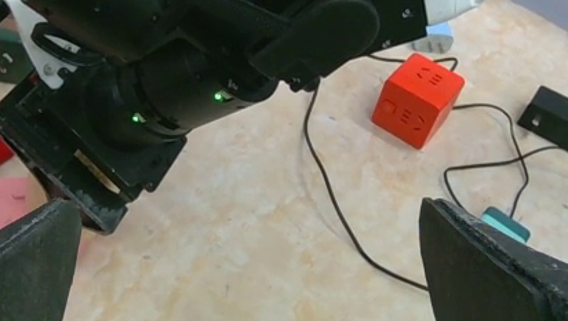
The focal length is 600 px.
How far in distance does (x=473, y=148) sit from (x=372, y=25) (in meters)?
0.399

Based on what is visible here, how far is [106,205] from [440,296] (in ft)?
0.861

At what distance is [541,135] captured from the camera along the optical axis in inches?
25.11

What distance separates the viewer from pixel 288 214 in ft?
1.707

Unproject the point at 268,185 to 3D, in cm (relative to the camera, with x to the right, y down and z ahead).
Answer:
(-1.5, 2.2, 53.7)

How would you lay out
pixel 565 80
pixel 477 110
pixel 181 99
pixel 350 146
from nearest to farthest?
pixel 181 99
pixel 350 146
pixel 477 110
pixel 565 80

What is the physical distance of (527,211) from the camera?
56.9 cm

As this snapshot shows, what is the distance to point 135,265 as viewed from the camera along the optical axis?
0.463m

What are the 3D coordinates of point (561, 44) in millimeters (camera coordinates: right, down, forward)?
(349, -147, 764)

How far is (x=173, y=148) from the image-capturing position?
37.5 centimetres

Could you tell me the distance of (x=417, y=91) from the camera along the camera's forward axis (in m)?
0.566

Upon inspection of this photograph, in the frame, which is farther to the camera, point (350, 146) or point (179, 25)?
point (350, 146)

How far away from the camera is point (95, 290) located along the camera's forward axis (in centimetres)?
44.3

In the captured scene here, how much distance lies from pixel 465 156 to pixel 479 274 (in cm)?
51.1

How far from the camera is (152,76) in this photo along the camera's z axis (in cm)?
28.7

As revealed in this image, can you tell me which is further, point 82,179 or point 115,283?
point 115,283

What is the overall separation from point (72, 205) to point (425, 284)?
0.401m

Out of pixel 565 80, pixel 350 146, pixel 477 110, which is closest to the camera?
pixel 350 146

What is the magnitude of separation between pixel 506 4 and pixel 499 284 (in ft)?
2.575

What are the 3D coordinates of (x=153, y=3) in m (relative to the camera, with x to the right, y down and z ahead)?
(-0.056, -0.068, 0.250)

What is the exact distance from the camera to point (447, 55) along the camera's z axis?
0.710 meters

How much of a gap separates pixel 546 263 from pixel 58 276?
100 millimetres

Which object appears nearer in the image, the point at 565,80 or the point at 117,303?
the point at 117,303
